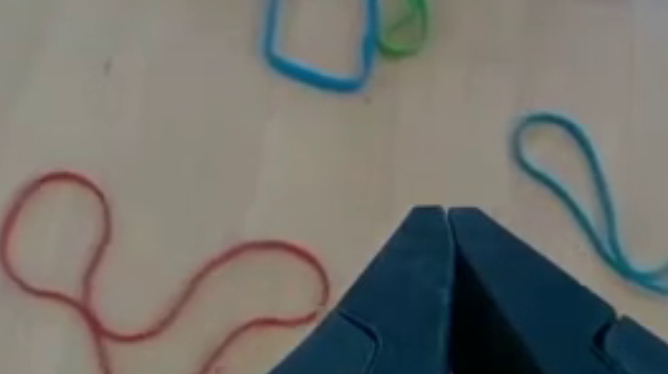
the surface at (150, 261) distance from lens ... 290 mm.
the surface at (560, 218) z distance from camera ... 309 mm.
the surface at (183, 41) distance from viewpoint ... 323 mm.
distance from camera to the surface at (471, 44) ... 333 mm.
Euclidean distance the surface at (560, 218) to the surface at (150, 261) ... 150 mm.
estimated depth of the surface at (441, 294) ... 80 mm.
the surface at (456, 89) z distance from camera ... 325 mm.
